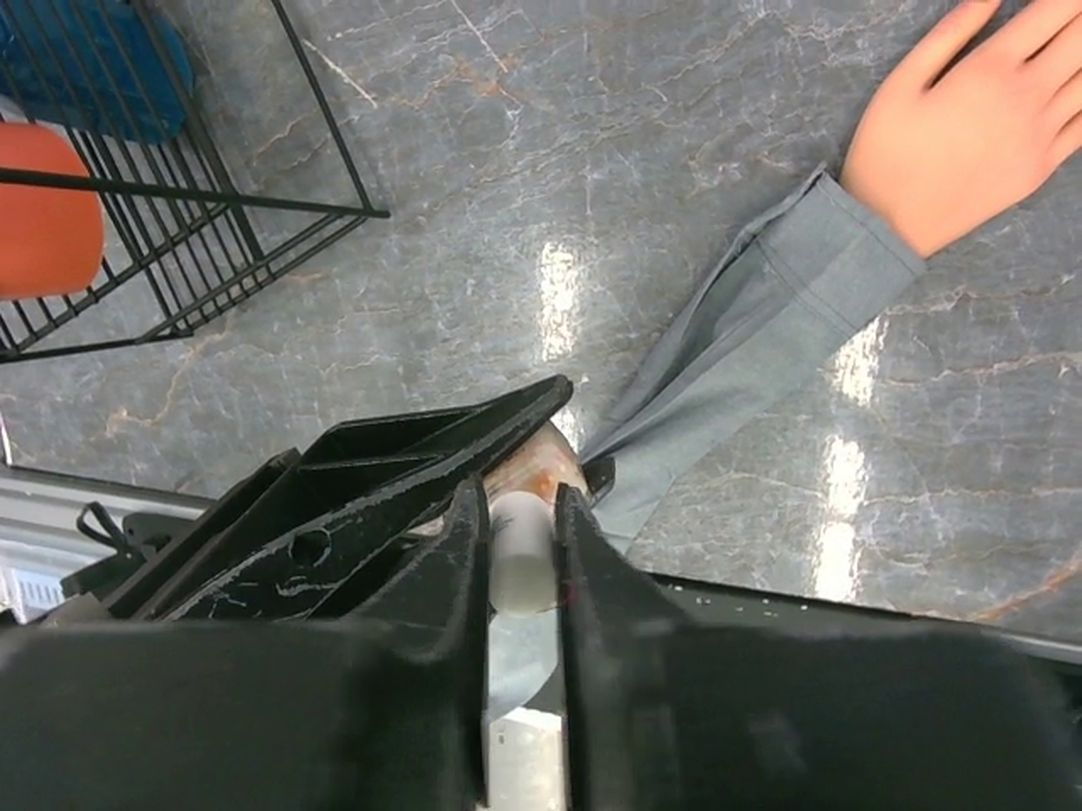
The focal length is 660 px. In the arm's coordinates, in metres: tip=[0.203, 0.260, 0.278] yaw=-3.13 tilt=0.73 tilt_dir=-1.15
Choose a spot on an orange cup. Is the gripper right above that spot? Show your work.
Orange cup: at (51, 227)
Spot straight below the gripper: (529, 499)
Gap right in the picture ~ -0.258 m
Gap up in the picture ~ 0.071 m
Picture right, in the arm's axes = (cos(yaw), sin(yaw)) = (cos(-3.13), sin(-3.13)) = (-1.000, -0.012)
Picture up, in the arm's axes = (-sin(yaw), cos(yaw)) = (0.012, -1.000)
Move = gap right * picture right + gap up * picture up = -0.258 * (-1.000, -0.012) + 0.071 * (0.012, -1.000) = (0.259, -0.068) m
Target = tip + move = (0.203, 0.260) + (0.259, -0.068) = (0.462, 0.192) m
Length of the move = sqrt(0.259**2 + (-0.068)**2) = 0.268 m
Lined up (within 0.02 m)? 0.268 >= 0.02, so no
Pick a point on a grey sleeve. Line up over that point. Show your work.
Grey sleeve: at (817, 266)
Spot straight below the gripper: (529, 499)
Gap right in the picture ~ 0.069 m
Gap up in the picture ~ 0.051 m
Picture right, in the arm's axes = (cos(yaw), sin(yaw)) = (cos(-3.13), sin(-3.13)) = (-1.000, -0.012)
Picture up, in the arm's axes = (-sin(yaw), cos(yaw)) = (0.012, -1.000)
Move = gap right * picture right + gap up * picture up = 0.069 * (-1.000, -0.012) + 0.051 * (0.012, -1.000) = (-0.068, -0.052) m
Target = tip + move = (0.203, 0.260) + (-0.068, -0.052) = (0.135, 0.208) m
Length of the move = sqrt((-0.068)**2 + (-0.052)**2) = 0.086 m
Lined up before the move (within 0.02 m)? 0.086 >= 0.02, so no
